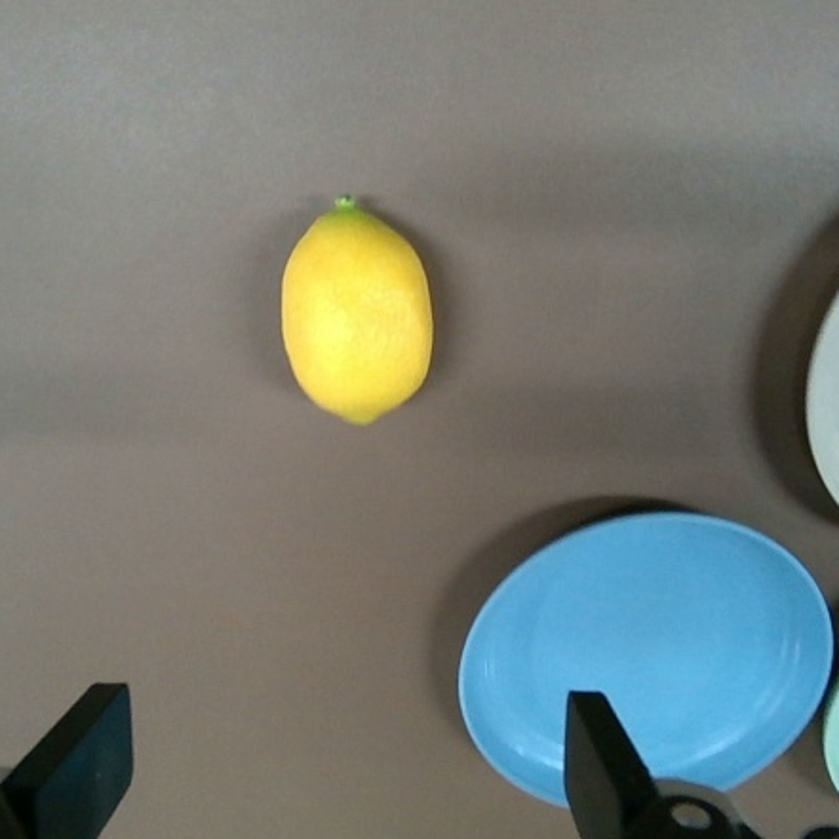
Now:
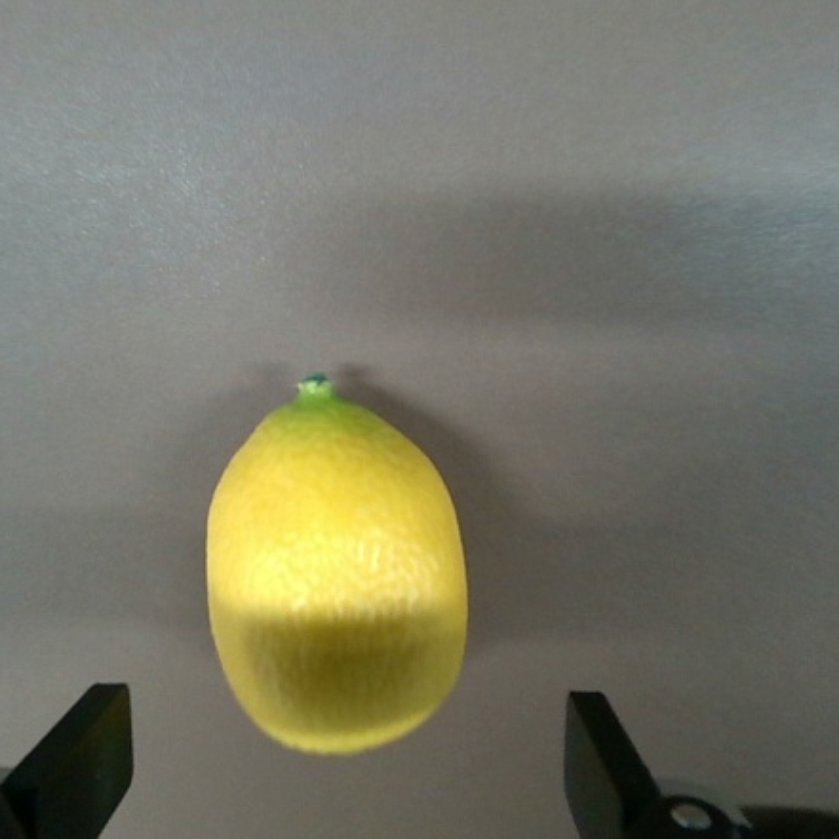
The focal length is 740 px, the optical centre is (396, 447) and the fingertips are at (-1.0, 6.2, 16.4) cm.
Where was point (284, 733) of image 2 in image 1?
[327, 402]
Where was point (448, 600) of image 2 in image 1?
[420, 316]
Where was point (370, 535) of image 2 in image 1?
[377, 276]
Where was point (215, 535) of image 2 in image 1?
[289, 283]
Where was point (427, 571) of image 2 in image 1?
[408, 299]
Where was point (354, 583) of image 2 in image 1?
[368, 304]
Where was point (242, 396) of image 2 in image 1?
[296, 215]
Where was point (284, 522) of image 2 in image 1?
[330, 269]
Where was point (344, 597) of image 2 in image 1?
[362, 312]
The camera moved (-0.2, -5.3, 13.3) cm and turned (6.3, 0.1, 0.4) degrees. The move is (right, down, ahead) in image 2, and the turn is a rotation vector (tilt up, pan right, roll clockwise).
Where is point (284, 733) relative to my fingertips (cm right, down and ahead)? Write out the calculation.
Same point in image 1: (327, 402)
Lens distortion: small
Corrected for the turn = (327, 402) rotated by (-6.3, -0.1, -0.4) degrees = (326, 484)
Shift in y = 484 − 733 = -249 px
Pixels from centre = 484 − 447 = 37 px
Depth = (focal length × move down − pixels from centre × move ahead) / shift = (740 × (-5.3) − 37 × 13.3) / (-249) = (-3922 − 492.1) / (-249) = -4414.1 / (-249) = 17.7 cm
Right of the camera = (x − centre x) × depth / focal length = (284 − 396) × 17.7 / 740 = -2.7 cm
Down from the camera = (y − centre y) × depth / focal length = (733 − 447) × 17.7 / 740 = 6.8 cm
Offset = (right, down, depth) − fingertips = (-2.7, 6.8, 17.7) − (-1.0, 6.2, 16.4) = (-1.7, 0.6, 1.3) cm
Between the fingers? maybe
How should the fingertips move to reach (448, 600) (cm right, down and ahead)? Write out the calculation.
Same point in image 1: (420, 316)
Lens distortion: small
Corrected for the turn = (420, 316) rotated by (-6.3, -0.1, -0.4) degrees = (418, 398)
Shift in y = 398 − 600 = -202 px
Pixels from centre = 398 − 447 = -49 px
Depth = (focal length × move down − pixels from centre × move ahead) / shift = (740 × (-5.3) − (-49) × 13.3) / (-202) = (-3922 − (-651.7)) / (-202) = -3270.3 / (-202) = 16.2 cm
Right of the camera = (x − centre x) × depth / focal length = (448 − 396) × 16.2 / 740 = 1.1 cm
Down from the camera = (y − centre y) × depth / focal length = (600 − 447) × 16.2 / 740 = 3.3 cm
Offset = (right, down, depth) − fingertips = (1.1, 3.3, 16.2) − (-1.0, 6.2, 16.4) = (2.1, -2.9, -0.2) cm
Between the fingers? no
